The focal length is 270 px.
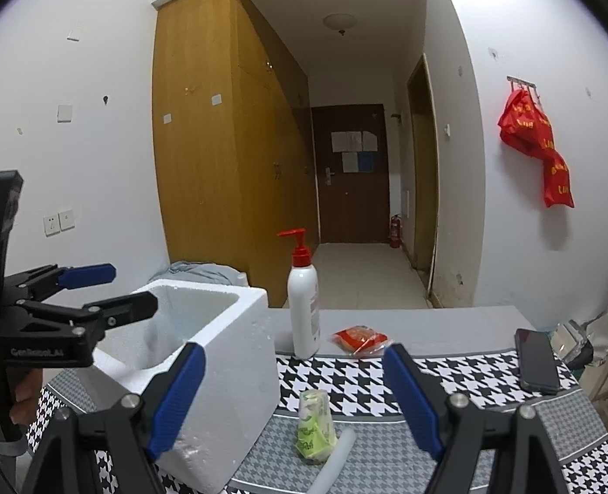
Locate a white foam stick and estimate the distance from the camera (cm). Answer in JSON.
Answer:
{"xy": [330, 475], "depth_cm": 18.6}

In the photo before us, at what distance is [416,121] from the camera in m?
2.342

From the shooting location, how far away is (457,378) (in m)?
0.308

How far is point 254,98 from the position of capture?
1591mm

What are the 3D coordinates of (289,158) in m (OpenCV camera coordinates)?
(-0.131, -0.855, 2.492)

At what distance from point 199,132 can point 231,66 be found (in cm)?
44.3

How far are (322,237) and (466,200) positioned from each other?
111.26 inches

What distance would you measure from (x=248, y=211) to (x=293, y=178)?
45.93 inches

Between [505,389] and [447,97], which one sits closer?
[505,389]

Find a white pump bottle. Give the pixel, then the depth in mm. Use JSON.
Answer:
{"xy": [304, 309], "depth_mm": 376}

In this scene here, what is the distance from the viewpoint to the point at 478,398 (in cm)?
26.1

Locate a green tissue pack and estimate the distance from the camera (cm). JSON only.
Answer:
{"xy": [315, 427], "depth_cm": 22.1}

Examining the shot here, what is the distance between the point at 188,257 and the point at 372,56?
125.46 inches

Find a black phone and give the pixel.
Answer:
[535, 366]

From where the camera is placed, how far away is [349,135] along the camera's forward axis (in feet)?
11.778

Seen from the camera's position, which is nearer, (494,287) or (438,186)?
(494,287)

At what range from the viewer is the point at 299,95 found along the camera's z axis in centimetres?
295.4

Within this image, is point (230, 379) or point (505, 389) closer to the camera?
point (230, 379)

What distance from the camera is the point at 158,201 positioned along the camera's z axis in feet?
5.045

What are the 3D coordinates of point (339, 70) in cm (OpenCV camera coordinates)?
(54.2, -259.6, 327.7)

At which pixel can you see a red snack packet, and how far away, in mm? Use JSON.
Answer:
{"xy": [359, 339], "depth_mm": 403}

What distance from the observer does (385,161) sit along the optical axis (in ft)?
11.742

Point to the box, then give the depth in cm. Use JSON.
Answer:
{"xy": [228, 370], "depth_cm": 20.4}
